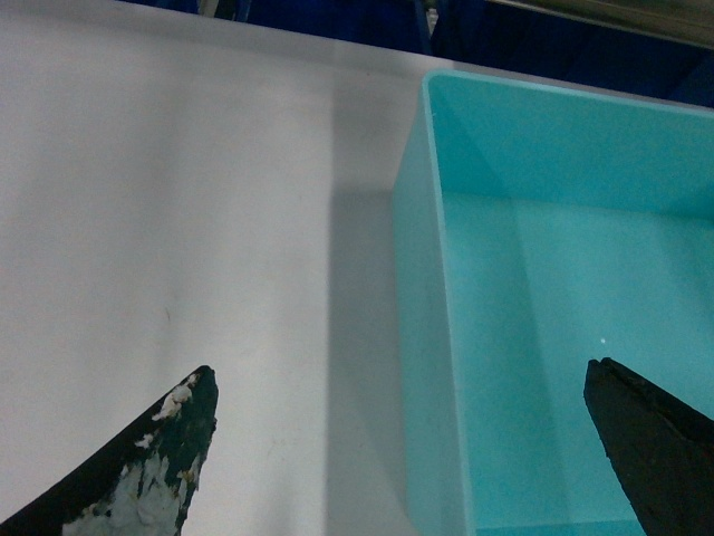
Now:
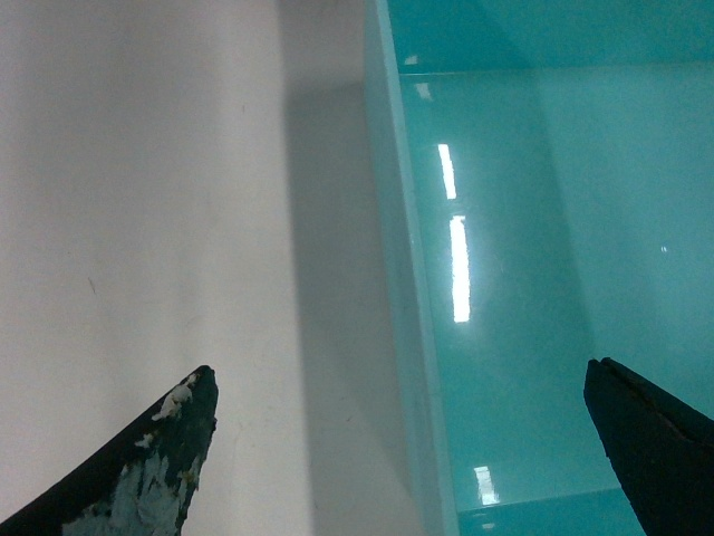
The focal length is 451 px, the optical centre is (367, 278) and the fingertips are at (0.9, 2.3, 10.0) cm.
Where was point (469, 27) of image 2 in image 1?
[471, 164]
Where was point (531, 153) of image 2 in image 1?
[508, 259]
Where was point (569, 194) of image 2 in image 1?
[535, 292]
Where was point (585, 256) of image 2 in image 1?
[546, 339]
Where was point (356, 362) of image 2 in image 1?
[370, 401]
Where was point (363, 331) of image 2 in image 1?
[378, 377]
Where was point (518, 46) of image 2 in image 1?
[501, 180]
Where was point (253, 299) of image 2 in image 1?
[294, 341]
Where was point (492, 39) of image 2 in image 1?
[485, 174]
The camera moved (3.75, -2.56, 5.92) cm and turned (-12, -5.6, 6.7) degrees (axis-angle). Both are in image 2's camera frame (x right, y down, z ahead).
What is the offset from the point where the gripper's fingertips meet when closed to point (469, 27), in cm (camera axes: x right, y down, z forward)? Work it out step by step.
Same point in image 1: (471, 164)
Lens distortion: small
Corrected for the turn = (471, 164) rotated by (12, 5.6, -6.7) degrees = (508, 35)
Disparity in x = 508 - 469 = 39 px
Pixels from centre = 508 - 367 = 141 px
Depth = (focal length × move right - pixels from centre × move ahead) / disparity = (451 × 3.75 - 141 × 5.92) / 39 = (1691.25 - 834.72) / 39 = 856.53 / 39 = 22.0 cm
Right of the camera = (x - centre x) × depth / focal length = (469 - 367) × 22.0 / 451 = 5.0 cm
Down from the camera = (y - centre y) × depth / focal length = (27 - 278) × 22.0 / 451 = -12.2 cm
From the fingertips = (right, down, depth) - fingertips = (5.0, -12.2, 22.0) - (0.9, 2.3, 10.0) = (4.1, -14.5, 12.0) cm
Between the fingers? no
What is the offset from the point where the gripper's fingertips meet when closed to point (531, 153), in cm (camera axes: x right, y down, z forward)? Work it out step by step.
Same point in image 1: (508, 259)
Lens distortion: small
Corrected for the turn = (508, 259) rotated by (12, 5.6, -6.7) degrees = (555, 139)
Disparity in x = 555 - 531 = 24 px
Pixels from centre = 555 - 367 = 188 px
Depth = (focal length × move right - pixels from centre × move ahead) / disparity = (451 × 3.75 - 188 × 5.92) / 24 = (1691.25 - 1112.96) / 24 = 578.29 / 24 = 24.1 cm
Right of the camera = (x - centre x) × depth / focal length = (531 - 367) × 24.1 / 451 = 8.8 cm
Down from the camera = (y - centre y) × depth / focal length = (153 - 278) × 24.1 / 451 = -6.7 cm
From the fingertips = (right, down, depth) - fingertips = (8.8, -6.7, 24.1) - (0.9, 2.3, 10.0) = (7.9, -9.0, 14.1) cm
Between the fingers? no
